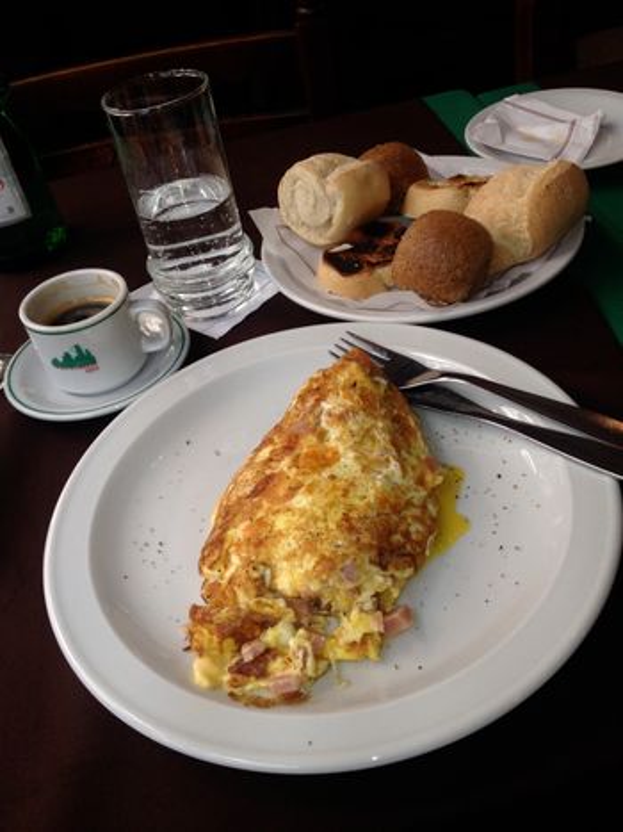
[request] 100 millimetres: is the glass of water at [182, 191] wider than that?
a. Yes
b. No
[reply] b
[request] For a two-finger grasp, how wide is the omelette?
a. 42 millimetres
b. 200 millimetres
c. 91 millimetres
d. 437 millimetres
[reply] c
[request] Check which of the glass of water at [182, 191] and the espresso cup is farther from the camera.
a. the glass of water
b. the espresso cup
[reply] a
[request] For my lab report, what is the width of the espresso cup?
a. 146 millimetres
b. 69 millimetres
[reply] b
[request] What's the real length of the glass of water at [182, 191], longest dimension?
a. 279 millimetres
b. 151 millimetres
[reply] b
